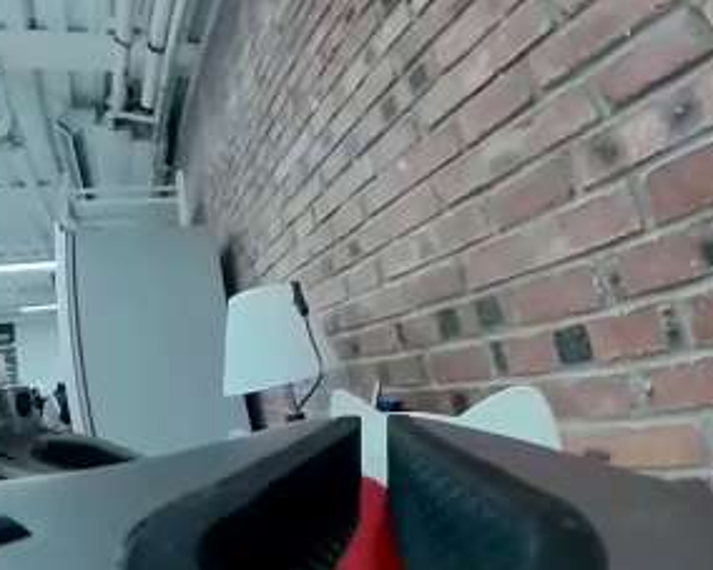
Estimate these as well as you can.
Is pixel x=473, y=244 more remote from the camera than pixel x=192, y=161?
no
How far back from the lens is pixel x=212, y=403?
4.1 ft
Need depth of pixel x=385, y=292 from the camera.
2.2 ft
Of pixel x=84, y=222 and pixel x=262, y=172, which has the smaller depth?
pixel x=262, y=172
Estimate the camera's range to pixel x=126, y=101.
6.5 ft
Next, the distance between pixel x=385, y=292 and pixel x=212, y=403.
3.0 ft
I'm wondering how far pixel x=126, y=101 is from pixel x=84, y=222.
2.8 ft
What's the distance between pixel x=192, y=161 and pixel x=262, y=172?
4.2 ft
